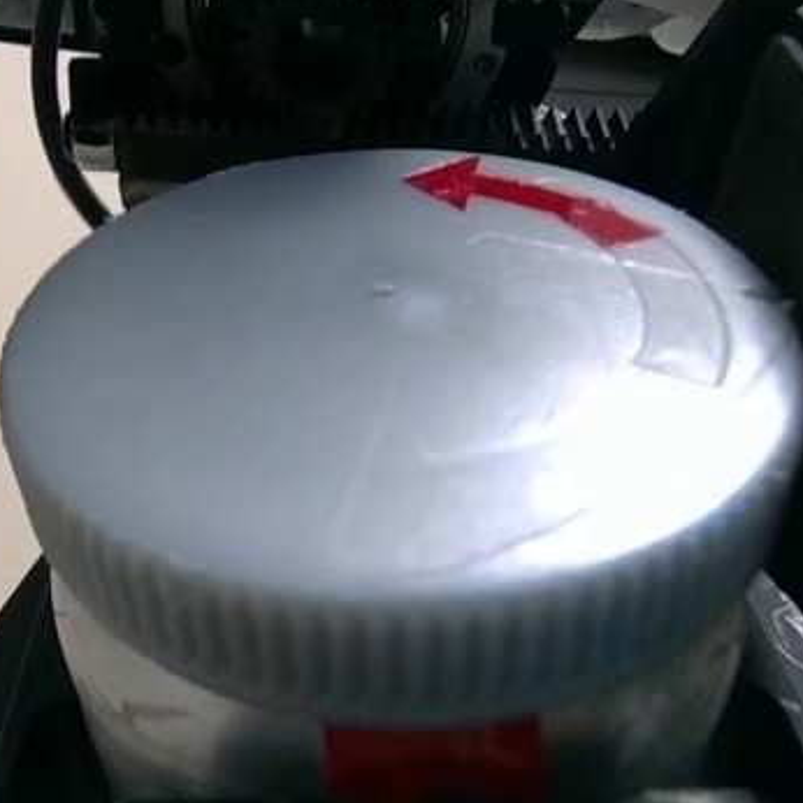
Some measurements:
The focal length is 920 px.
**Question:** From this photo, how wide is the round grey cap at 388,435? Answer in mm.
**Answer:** Best guess: 55 mm.

